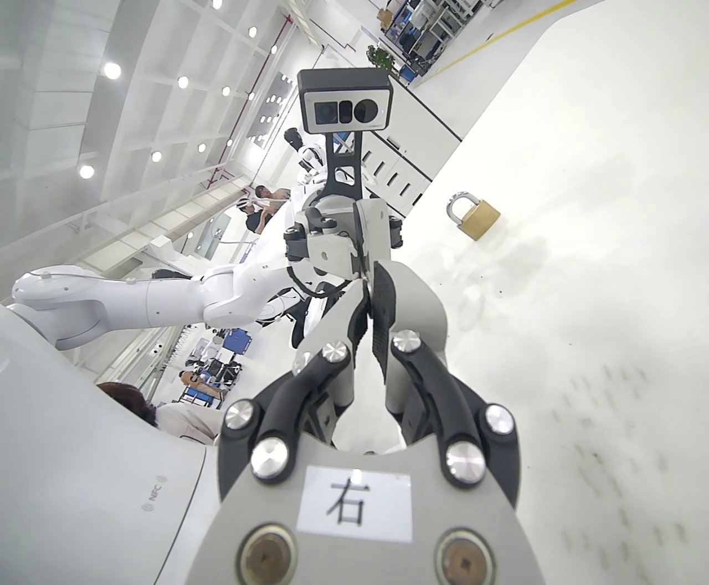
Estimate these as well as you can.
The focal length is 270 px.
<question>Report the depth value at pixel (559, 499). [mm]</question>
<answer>141</answer>
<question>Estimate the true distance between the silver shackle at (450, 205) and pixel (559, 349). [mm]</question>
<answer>201</answer>
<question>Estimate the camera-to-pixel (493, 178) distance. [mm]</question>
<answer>371</answer>
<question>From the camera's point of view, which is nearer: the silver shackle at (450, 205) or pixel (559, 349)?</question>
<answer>pixel (559, 349)</answer>
